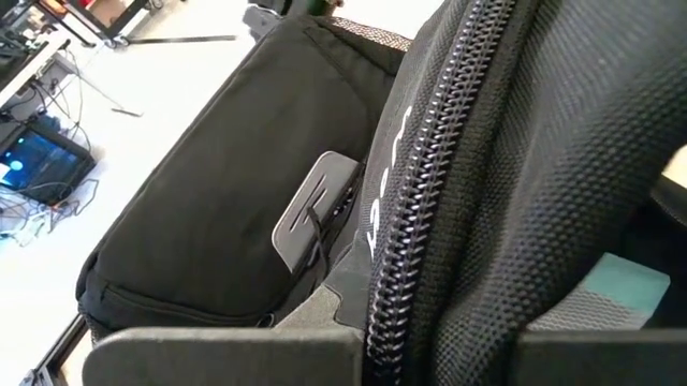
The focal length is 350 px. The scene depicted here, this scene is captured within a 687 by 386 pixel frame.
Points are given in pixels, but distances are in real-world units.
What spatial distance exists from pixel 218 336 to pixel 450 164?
0.050 metres

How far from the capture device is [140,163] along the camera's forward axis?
2.378 metres

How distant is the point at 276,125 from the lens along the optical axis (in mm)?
346

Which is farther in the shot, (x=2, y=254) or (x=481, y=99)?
(x=2, y=254)

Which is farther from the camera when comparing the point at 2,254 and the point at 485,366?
the point at 2,254

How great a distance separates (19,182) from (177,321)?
303.4cm

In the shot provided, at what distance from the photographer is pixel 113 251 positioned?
0.911ft

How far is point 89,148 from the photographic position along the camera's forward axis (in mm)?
2850

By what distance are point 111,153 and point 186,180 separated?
2896mm

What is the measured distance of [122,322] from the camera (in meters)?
0.276

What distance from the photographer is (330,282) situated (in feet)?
0.244

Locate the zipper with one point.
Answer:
[430, 204]

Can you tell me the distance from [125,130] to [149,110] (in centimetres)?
26.0

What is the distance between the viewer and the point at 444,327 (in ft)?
0.191

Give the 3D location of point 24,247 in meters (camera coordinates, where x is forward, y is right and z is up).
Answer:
(2.494, -2.338, -0.373)

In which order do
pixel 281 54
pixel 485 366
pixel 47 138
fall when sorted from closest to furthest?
pixel 485 366 → pixel 281 54 → pixel 47 138

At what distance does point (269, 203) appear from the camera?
33.5cm

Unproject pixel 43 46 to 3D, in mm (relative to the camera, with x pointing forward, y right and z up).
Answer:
(2369, -2086, 1029)
